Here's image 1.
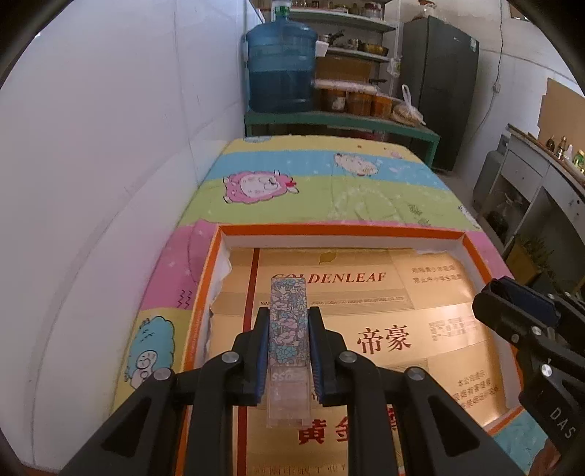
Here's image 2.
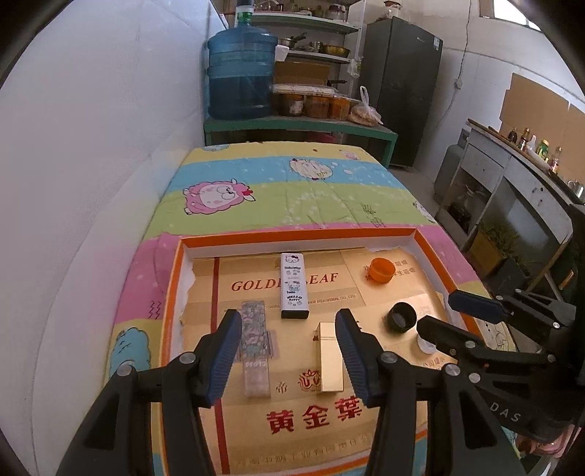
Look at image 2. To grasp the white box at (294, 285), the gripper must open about one inch.
